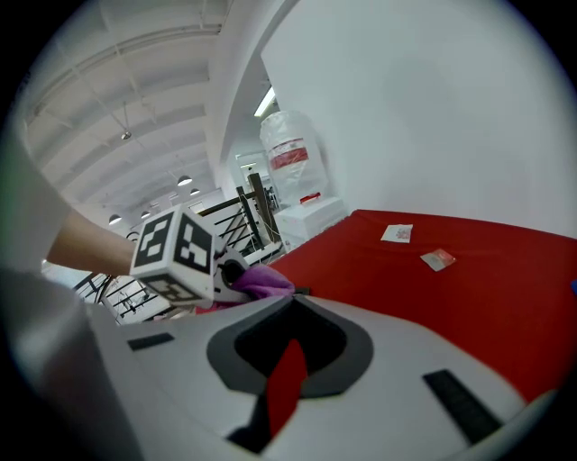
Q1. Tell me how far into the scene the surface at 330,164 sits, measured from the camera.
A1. 69.1 centimetres

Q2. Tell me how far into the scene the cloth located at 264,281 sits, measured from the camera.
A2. 22.8 centimetres

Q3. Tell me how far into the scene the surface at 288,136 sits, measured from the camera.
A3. 52.9 centimetres

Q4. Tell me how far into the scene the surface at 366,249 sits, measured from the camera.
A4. 36.5 centimetres

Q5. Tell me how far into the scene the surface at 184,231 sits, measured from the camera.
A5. 10.7 centimetres

